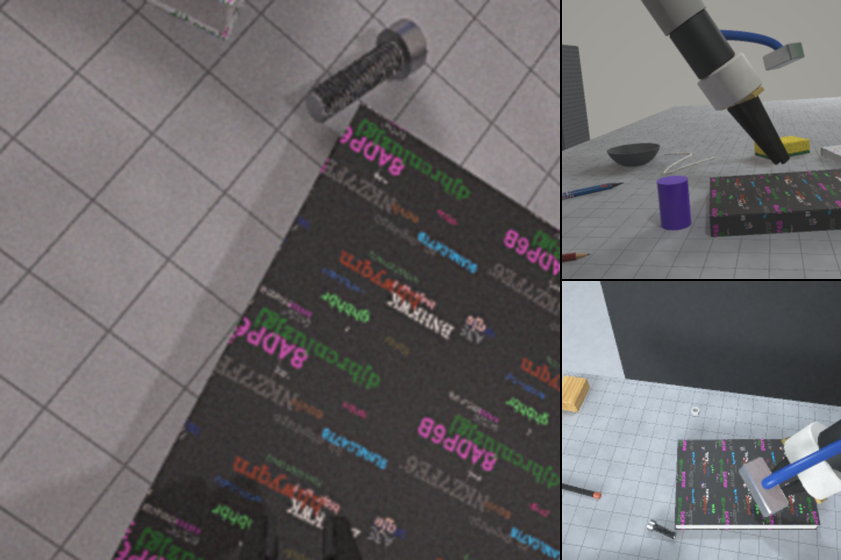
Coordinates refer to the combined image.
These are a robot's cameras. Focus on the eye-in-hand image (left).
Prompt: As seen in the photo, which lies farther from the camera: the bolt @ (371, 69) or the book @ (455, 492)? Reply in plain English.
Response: Of the bolt @ (371, 69) and the book @ (455, 492), the one with the larger depth is the bolt.

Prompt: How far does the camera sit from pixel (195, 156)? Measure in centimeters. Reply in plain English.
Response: Looking through the camera, pixel (195, 156) is about 19.8 cm away.

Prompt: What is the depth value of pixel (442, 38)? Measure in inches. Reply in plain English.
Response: Pixel (442, 38) has a depth from the camera of 9.0 in.

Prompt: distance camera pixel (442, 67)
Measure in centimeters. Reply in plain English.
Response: The distance between the lens and pixel (442, 67) is 22.6 cm.

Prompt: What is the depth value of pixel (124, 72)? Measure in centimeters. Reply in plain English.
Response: Measured from the camera, pixel (124, 72) is 20.0 cm away.

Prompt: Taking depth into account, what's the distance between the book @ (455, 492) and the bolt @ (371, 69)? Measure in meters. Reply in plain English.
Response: The direct distance between the book @ (455, 492) and the bolt @ (371, 69) works out to 0.150 m.

